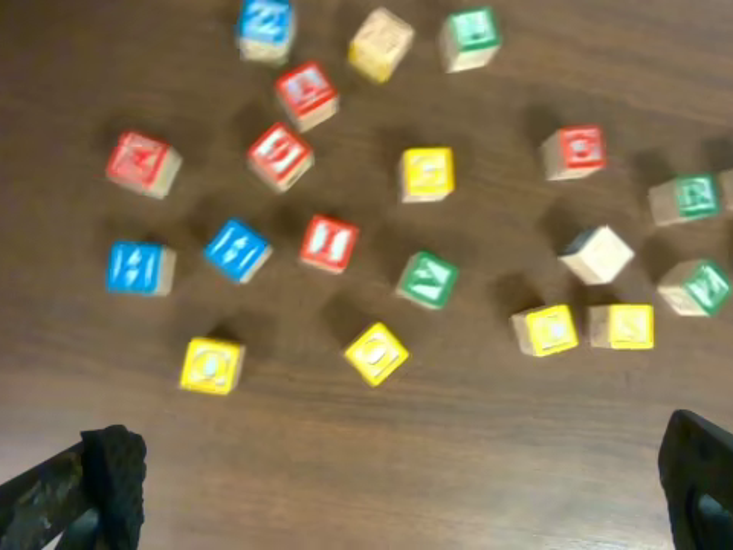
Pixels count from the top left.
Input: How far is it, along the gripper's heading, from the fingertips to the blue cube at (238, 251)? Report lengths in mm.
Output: I'd say 223 millimetres.
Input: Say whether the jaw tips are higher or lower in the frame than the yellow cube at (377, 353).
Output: In the frame, the jaw tips appear lower than the yellow cube at (377, 353).
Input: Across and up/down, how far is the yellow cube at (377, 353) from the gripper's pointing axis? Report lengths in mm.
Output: Go 5 millimetres left and 116 millimetres down.
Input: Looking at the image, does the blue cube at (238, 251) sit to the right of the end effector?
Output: no
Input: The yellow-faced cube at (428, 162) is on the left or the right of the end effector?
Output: right
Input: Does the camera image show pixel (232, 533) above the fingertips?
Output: No.
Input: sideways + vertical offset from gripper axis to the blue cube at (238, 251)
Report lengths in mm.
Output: Shift 95 millimetres left and 54 millimetres down.
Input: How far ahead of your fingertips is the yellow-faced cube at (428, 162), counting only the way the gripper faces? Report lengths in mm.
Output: About 271 millimetres.
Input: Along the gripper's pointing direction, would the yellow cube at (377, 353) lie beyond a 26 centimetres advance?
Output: no
